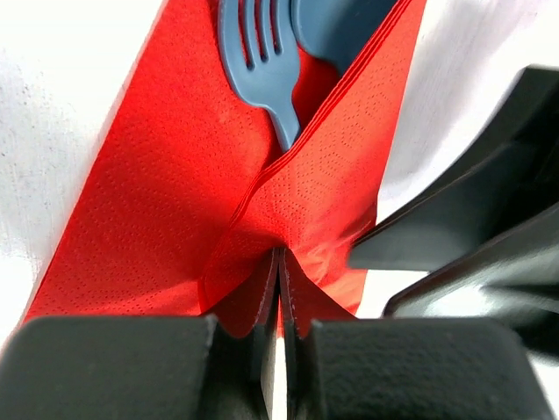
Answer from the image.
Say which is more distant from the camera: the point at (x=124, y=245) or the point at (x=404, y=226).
The point at (x=404, y=226).
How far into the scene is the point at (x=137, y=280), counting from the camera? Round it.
Somewhere near 0.11 m.
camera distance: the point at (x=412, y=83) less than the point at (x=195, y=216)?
Nope
